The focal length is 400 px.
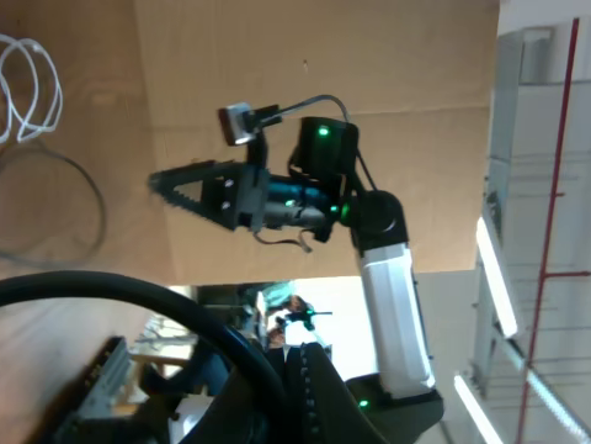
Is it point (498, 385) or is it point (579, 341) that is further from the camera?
point (498, 385)

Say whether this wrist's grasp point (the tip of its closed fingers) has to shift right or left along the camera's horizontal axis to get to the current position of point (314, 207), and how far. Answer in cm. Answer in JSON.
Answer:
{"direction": "right", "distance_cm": 2.4}

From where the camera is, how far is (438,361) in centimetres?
462.6

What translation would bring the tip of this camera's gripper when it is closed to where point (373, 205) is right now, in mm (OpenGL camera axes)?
(88, 52, -341)

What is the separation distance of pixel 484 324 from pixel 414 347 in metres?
4.432

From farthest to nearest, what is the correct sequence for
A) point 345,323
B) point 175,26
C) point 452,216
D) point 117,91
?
point 345,323 > point 452,216 > point 175,26 > point 117,91

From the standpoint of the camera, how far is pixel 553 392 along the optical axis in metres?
3.512

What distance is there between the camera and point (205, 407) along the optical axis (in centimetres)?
49.2

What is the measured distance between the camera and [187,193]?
0.368m

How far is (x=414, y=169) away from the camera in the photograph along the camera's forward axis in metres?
0.995

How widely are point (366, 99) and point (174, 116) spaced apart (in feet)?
1.474

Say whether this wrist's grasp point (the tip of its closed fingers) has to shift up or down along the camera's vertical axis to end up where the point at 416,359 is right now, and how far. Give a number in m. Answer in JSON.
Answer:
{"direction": "down", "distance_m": 0.124}

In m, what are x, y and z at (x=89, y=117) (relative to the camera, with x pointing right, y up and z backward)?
(-0.338, 0.170, -0.643)

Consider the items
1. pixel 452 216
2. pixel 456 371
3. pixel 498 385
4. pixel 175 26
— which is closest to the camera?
pixel 175 26

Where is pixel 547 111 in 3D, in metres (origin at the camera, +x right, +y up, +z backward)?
(2.287, 1.002, -3.667)

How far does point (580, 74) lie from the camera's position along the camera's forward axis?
3.529 meters

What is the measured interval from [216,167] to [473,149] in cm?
81.0

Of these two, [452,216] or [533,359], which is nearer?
[452,216]

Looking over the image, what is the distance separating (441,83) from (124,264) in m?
0.798

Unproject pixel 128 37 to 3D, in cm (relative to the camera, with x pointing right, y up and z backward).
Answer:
(-34.6, 38.2, -81.6)

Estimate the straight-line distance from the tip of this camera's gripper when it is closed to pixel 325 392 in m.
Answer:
0.028

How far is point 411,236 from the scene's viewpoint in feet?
3.442

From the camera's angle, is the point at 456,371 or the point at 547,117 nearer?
the point at 547,117

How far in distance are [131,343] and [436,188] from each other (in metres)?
0.785

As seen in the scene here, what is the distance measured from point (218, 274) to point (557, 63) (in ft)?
12.912

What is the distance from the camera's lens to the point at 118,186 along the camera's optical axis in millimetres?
743

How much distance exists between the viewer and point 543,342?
414.1 centimetres
